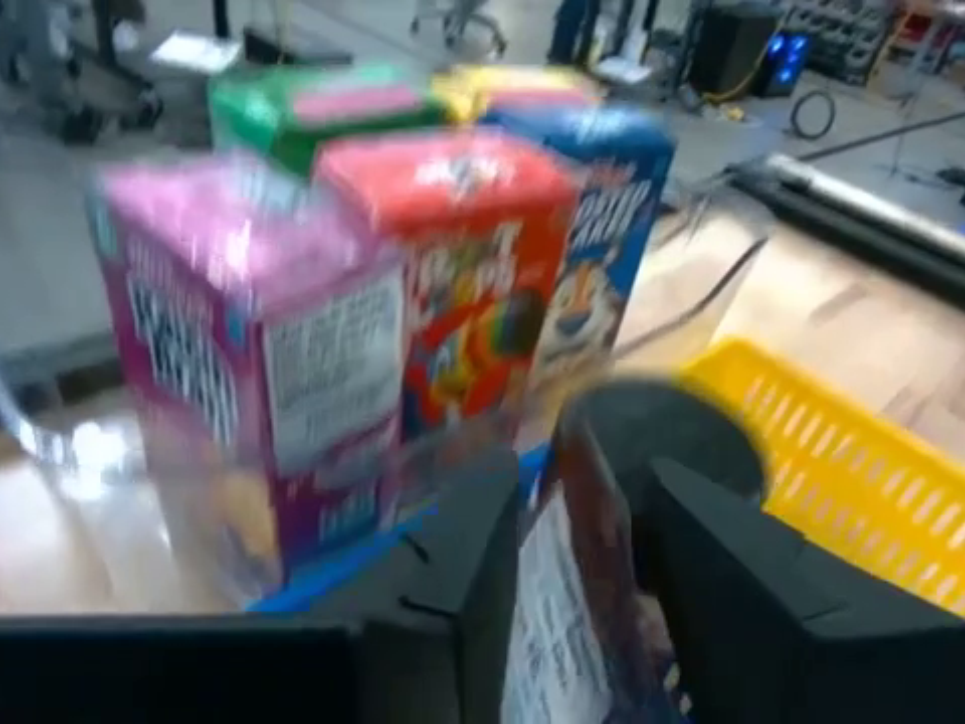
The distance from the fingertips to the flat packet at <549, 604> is 0.023 m.
